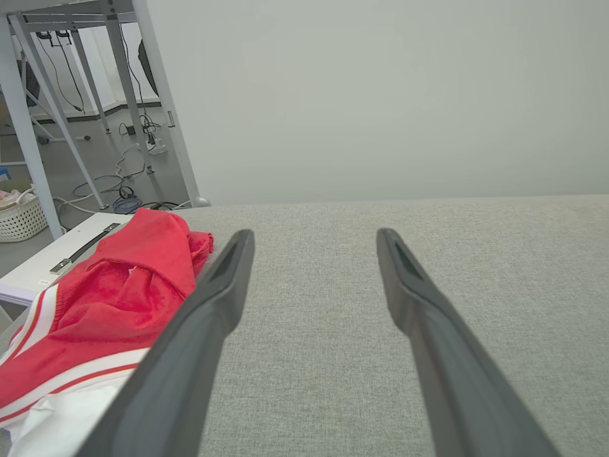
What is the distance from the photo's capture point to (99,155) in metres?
1.896

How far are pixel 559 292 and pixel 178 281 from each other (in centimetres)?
34.5

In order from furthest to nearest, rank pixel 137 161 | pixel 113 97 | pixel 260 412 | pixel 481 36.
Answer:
pixel 113 97 > pixel 137 161 > pixel 481 36 > pixel 260 412

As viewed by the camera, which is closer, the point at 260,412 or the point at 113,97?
the point at 260,412

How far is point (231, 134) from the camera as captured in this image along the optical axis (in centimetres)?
66.7

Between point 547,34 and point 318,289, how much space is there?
0.601 metres

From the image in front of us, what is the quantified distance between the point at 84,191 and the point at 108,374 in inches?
60.92

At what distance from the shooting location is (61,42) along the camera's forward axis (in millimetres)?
2119

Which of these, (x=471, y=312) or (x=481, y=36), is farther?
(x=481, y=36)

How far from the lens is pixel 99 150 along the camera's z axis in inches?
77.15

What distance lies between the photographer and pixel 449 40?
529 mm

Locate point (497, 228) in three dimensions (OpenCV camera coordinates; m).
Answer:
(0.238, -0.001, 0.380)

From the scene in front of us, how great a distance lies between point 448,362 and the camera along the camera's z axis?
0.063 metres

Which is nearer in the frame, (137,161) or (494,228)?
(494,228)

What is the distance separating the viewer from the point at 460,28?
516 mm

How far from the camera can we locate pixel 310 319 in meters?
0.283

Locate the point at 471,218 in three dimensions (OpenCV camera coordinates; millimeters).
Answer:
(219, -13, 403)

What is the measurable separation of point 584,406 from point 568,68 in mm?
602

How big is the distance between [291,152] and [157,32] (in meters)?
0.343

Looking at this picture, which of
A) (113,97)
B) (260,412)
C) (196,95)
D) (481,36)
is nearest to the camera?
(260,412)

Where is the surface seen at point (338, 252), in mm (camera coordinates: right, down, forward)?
(39, 28, 356)

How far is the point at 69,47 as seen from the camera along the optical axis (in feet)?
7.113

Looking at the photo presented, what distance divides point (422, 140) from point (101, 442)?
2.252ft
